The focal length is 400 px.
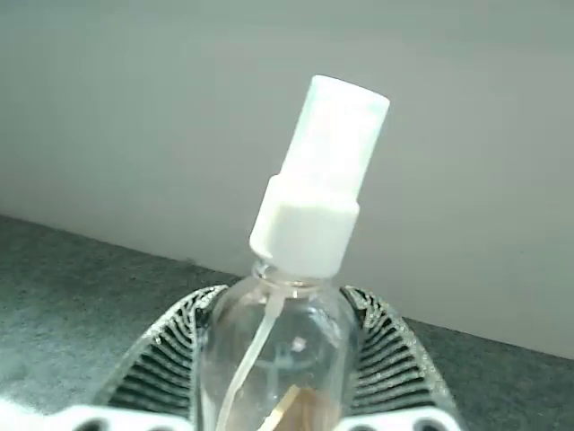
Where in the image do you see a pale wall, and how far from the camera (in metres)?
[134,108], 0.331 metres

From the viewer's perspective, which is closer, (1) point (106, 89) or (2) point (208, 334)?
(2) point (208, 334)

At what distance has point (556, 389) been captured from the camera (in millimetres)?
261

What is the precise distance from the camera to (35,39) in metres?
0.338

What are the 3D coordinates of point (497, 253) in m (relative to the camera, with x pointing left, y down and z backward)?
(-0.139, 0.026, -0.281)

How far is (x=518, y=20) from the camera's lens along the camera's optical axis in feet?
0.747

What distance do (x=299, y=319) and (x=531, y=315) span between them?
0.257 m

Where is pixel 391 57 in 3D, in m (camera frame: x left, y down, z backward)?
(-0.060, -0.100, -0.256)

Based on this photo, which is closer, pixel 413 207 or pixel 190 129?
pixel 413 207

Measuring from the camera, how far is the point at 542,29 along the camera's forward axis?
0.741 ft

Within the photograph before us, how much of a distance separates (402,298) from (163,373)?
10.13 inches

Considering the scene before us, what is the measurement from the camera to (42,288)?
0.323 m

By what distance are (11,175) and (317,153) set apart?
0.427 meters

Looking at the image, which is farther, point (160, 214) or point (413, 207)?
point (160, 214)

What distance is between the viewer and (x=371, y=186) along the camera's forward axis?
29.2cm

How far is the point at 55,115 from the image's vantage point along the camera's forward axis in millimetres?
361

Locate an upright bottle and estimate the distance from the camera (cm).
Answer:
(278, 350), 9.7 cm

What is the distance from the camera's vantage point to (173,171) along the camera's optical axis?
34.1cm

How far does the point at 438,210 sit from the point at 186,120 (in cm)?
20.3
